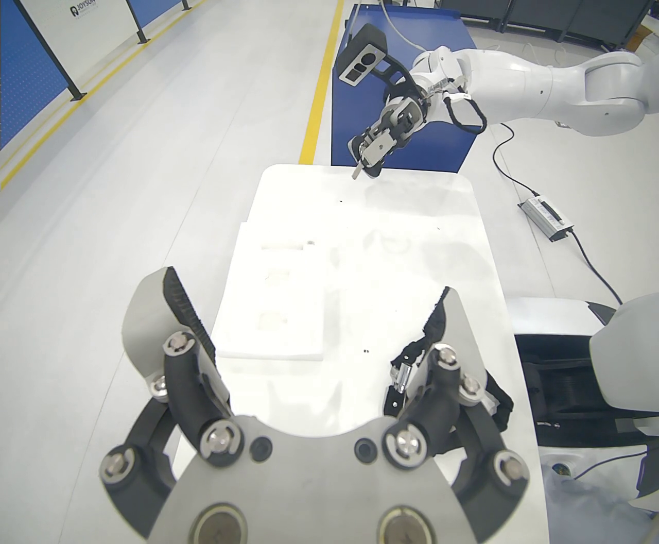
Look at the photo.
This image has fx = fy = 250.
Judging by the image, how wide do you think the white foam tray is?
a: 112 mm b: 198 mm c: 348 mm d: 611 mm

b

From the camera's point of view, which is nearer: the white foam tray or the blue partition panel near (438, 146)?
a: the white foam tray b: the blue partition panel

a

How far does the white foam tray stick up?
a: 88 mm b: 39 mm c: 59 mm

b

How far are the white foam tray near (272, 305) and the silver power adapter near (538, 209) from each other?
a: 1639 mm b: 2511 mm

a

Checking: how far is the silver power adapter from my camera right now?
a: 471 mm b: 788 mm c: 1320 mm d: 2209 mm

c

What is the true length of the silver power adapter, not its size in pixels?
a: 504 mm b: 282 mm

b

